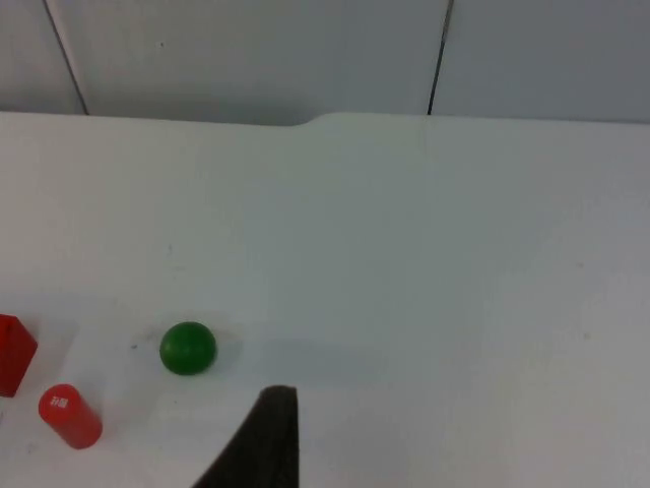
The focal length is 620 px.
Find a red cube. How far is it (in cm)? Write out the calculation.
Position in the image: (18, 345)
Edge pixels: (18, 320), (18, 385)
Span in pixels = 385 - 320 = 65 px
Actual span: about 5.5 cm
Depth = focal length * actual span / span in pixels = 620 * 5.5 / 65 = 52.5 cm
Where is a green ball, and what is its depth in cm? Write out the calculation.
Position in the image: (188, 346)
Edge pixels: (159, 348), (216, 348)
Span in pixels = 216 - 159 = 57 px
Actual span: about 4.4 cm
Depth = focal length * actual span / span in pixels = 620 * 4.4 / 57 = 47.9 cm
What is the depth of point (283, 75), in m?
0.665
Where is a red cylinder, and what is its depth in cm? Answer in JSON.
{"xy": [64, 409], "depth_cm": 43.2}
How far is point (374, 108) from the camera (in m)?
0.696
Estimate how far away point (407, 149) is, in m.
0.667
